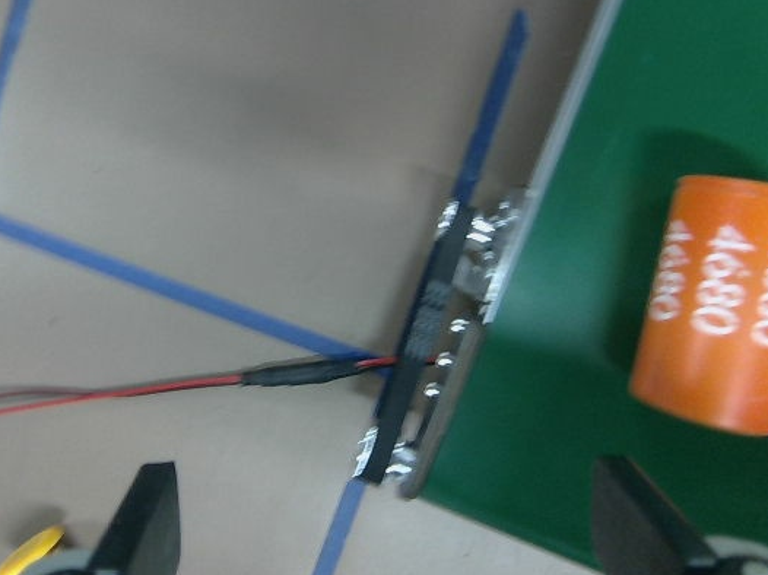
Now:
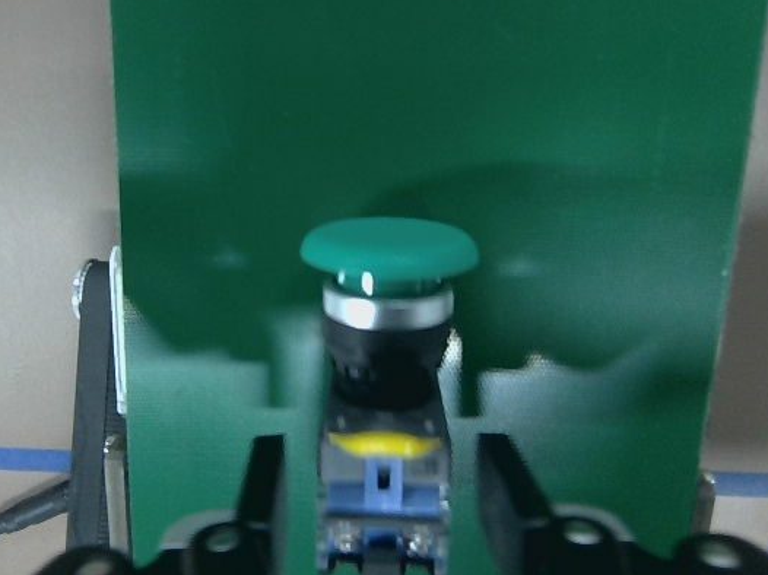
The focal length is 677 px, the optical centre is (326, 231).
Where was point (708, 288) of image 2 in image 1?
out of view
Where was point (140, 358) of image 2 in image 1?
[526, 262]
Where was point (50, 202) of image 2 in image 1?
[403, 150]
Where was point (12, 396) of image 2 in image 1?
[307, 281]
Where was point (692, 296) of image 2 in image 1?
out of view
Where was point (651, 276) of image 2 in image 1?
out of view
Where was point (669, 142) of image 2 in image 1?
out of view
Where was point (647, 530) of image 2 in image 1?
on the gripper
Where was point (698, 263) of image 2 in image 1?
out of view
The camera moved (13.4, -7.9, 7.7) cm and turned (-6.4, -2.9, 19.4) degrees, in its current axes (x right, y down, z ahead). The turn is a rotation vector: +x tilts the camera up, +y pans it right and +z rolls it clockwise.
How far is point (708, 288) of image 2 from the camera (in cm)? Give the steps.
In image 1: out of view, so can't triangulate
Depth by eye ≈ 16.0 cm
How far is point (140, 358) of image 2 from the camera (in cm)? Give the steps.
In image 1: (526, 262)
Lens distortion: small
With the camera's turn undone = (526, 262) rotated by (6.4, 2.9, -19.4) degrees = (551, 112)
Parallax in x = 551 − 140 = 411 px
Pixels from centre = 551 − 326 = 225 px
Depth = (focal length × move right − pixels from centre × move ahead) / parallax = (677 × 13.4 − 225 × 7.7) / 411 = (9071.8 − 1732.5) / 411 = 7339.3 / 411 = 17.9 cm
